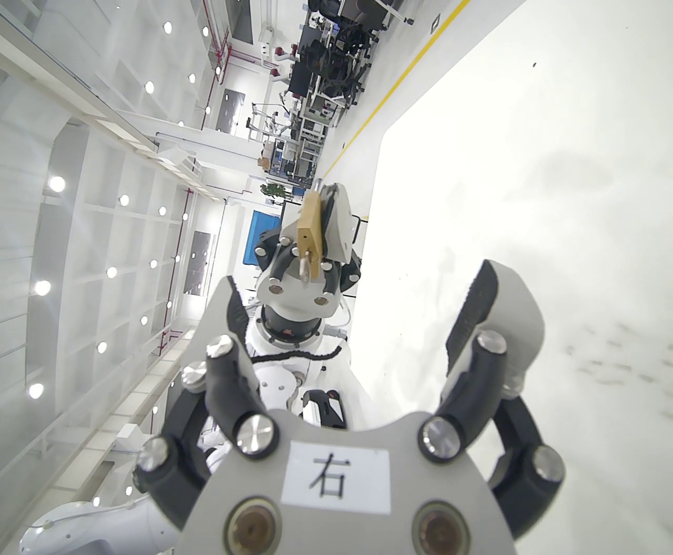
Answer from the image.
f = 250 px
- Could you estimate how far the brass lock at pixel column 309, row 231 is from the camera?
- 14.1 cm
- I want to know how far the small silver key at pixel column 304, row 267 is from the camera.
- 15.1 cm
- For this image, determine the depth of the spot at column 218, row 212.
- 580.6 cm
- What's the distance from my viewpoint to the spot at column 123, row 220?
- 390.3 cm
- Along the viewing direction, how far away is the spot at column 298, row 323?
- 23.4 cm
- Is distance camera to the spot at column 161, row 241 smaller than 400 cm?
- no
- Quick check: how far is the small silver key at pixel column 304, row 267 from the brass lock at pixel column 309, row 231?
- 2.3 cm
